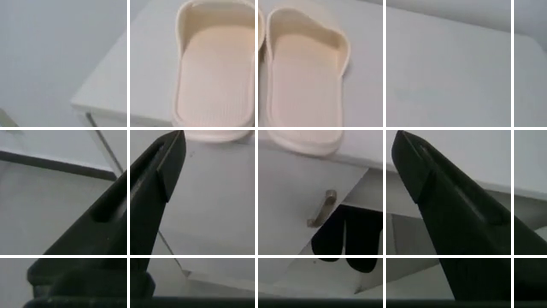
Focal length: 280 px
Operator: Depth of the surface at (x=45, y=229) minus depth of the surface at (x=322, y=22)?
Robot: 523 mm
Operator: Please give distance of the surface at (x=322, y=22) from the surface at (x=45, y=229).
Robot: 1038 mm
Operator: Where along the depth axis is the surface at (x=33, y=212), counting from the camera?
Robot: 911 mm
